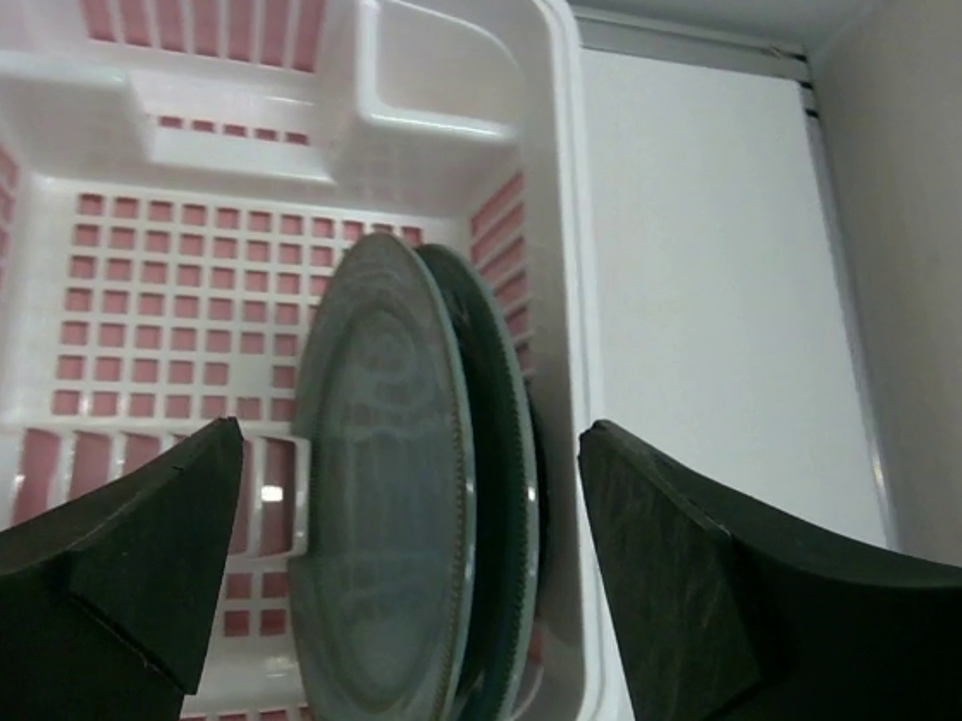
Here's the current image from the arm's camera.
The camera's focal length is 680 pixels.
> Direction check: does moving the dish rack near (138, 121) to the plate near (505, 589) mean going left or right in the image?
right
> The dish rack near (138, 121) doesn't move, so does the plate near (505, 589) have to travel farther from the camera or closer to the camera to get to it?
farther
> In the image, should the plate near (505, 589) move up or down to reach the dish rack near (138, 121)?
up
